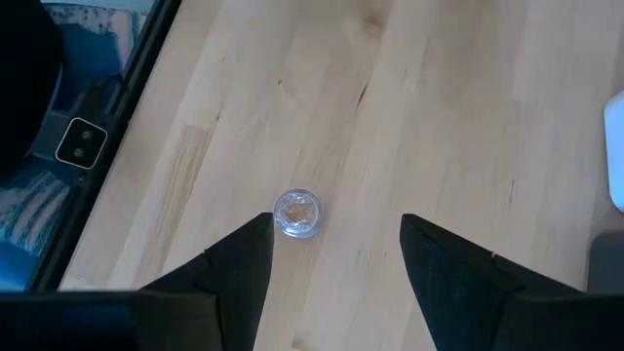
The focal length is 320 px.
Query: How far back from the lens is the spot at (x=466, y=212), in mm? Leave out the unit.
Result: 302
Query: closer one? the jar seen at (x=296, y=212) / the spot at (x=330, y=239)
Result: jar seen at (x=296, y=212)
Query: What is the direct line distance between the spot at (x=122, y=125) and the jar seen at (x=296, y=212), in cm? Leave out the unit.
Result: 22.7
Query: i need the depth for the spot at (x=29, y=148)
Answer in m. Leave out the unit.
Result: 0.561
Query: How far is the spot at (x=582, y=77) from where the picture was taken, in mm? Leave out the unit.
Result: 321
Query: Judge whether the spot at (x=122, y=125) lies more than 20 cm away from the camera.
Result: Yes.
